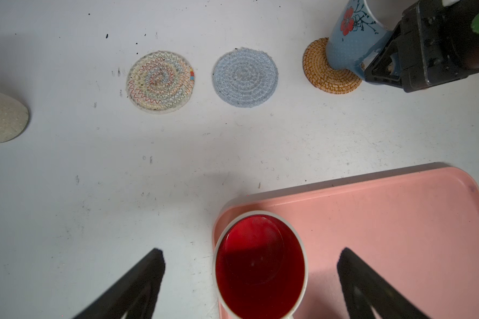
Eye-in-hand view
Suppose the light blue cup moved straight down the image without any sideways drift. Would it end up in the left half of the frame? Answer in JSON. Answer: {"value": "no"}
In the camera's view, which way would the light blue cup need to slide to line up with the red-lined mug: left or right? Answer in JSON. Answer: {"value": "left"}
